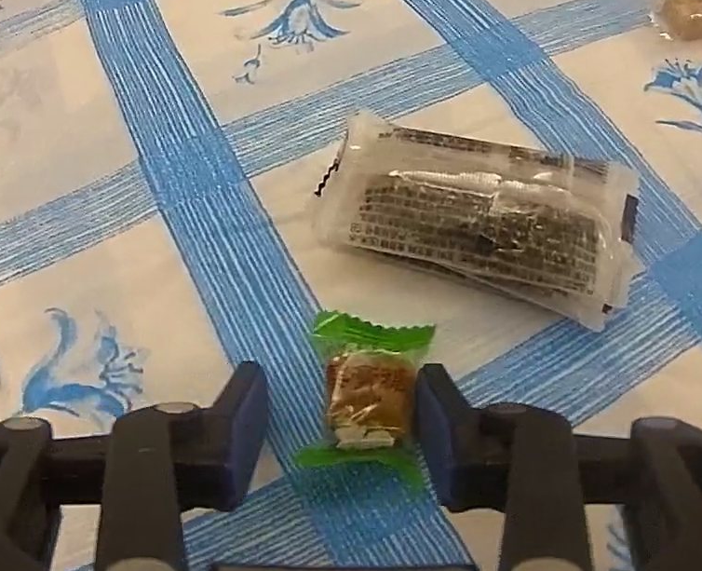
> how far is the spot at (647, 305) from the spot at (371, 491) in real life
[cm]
About 9.5 cm.
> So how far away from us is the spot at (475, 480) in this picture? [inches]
Maybe 3.9 in.
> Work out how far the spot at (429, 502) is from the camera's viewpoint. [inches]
The depth is 6.5 in.
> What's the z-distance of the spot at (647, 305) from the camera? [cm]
Around 19.0 cm.
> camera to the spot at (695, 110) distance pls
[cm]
The spot at (695, 110) sits about 22.8 cm away.
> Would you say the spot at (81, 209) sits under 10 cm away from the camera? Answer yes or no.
no
